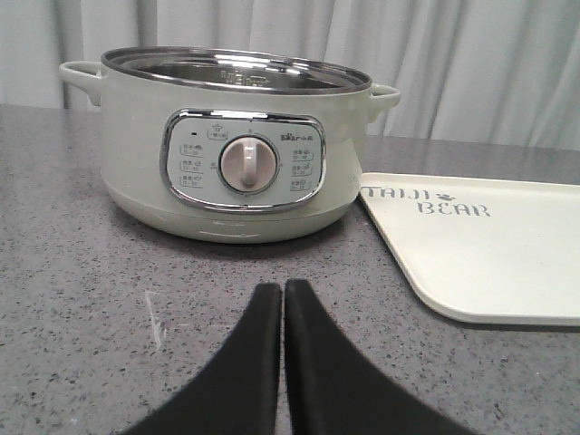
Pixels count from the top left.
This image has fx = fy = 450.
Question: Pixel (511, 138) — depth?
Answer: around 815 millimeters

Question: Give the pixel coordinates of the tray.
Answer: (489, 246)

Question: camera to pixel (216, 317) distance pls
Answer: around 291 millimeters

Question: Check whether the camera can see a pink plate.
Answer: no

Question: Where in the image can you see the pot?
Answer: (236, 146)

